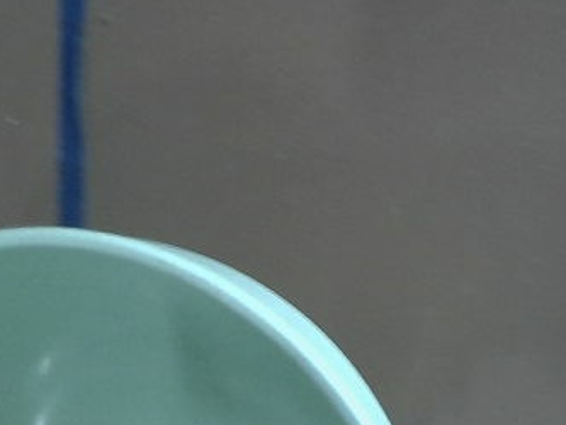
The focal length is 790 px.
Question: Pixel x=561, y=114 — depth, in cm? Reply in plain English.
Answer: The z-distance from the camera to pixel x=561, y=114 is 20.7cm.

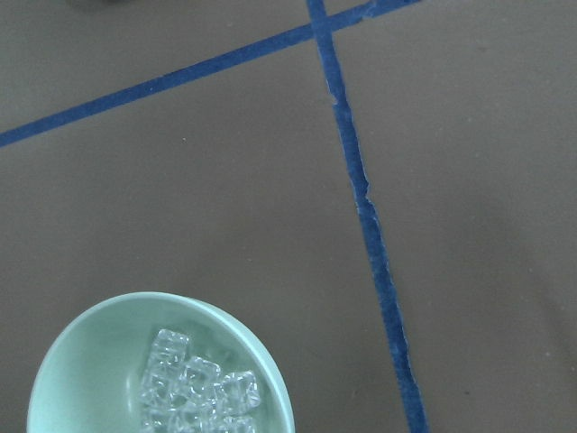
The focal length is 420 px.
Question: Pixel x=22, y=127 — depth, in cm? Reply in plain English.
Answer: The z-distance from the camera to pixel x=22, y=127 is 29.6cm.

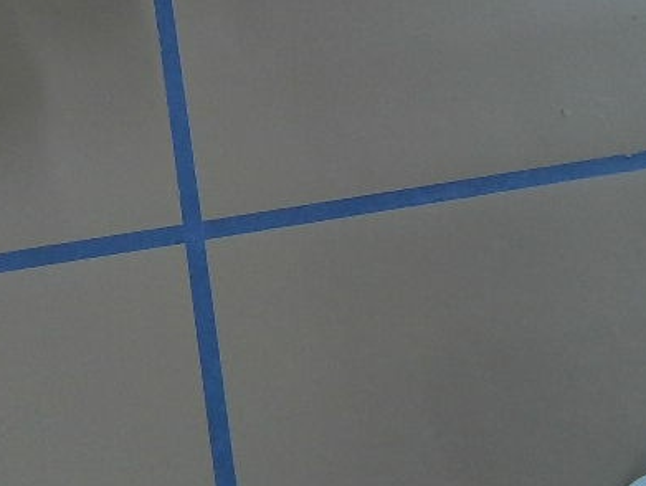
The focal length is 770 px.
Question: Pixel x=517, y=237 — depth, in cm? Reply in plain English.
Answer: The z-distance from the camera to pixel x=517, y=237 is 40.1cm.

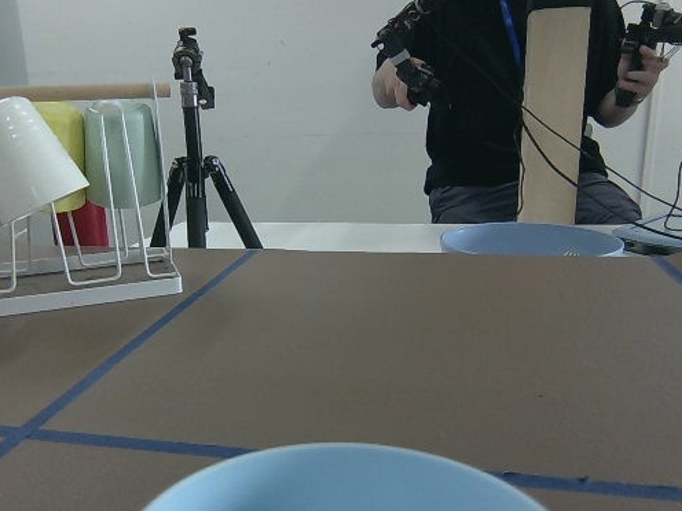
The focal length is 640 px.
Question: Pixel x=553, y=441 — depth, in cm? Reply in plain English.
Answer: The z-distance from the camera to pixel x=553, y=441 is 30.3cm.

